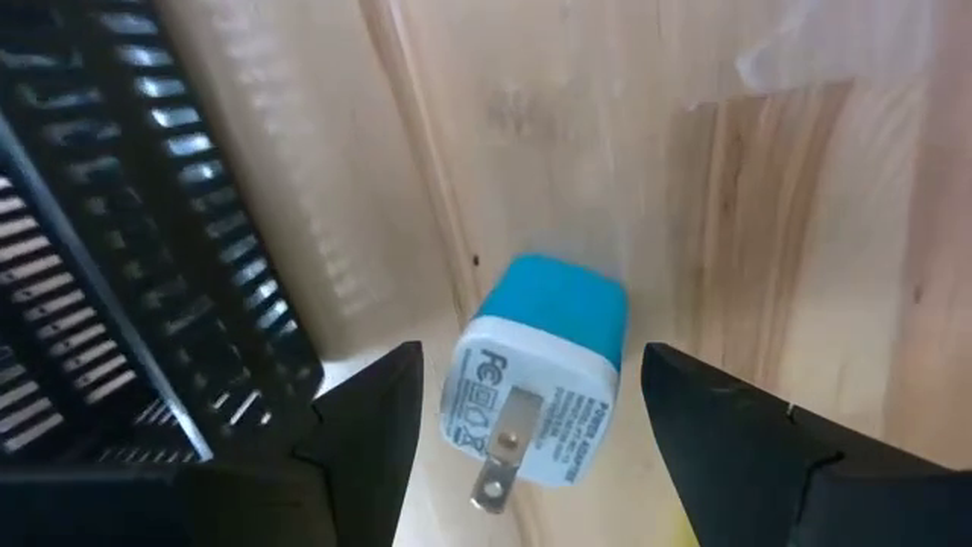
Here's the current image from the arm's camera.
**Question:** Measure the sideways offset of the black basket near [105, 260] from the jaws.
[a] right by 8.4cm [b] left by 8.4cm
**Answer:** [b]

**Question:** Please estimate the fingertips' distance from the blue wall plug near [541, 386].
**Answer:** 1.9cm

